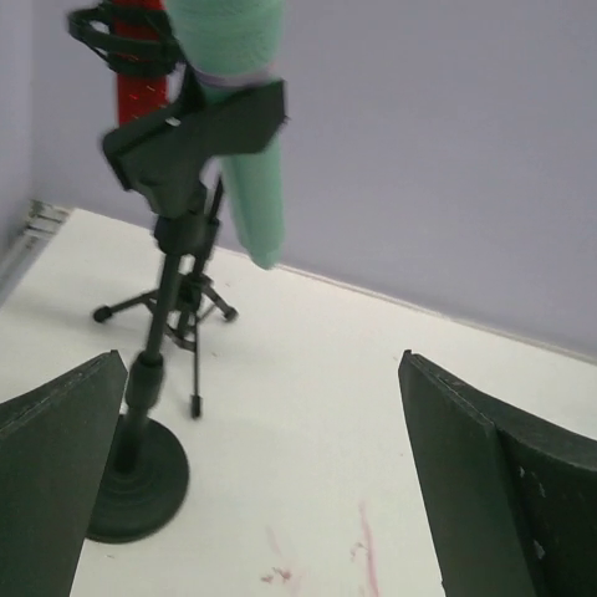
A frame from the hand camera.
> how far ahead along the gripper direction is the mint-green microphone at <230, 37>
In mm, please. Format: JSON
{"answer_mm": 117}
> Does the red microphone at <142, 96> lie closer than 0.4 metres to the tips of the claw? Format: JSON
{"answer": true}
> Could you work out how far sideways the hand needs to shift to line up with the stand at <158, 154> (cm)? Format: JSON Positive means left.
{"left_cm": 4.7}
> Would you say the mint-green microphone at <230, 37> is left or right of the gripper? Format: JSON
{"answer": "left"}
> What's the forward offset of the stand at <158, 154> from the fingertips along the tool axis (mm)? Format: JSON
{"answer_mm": 102}
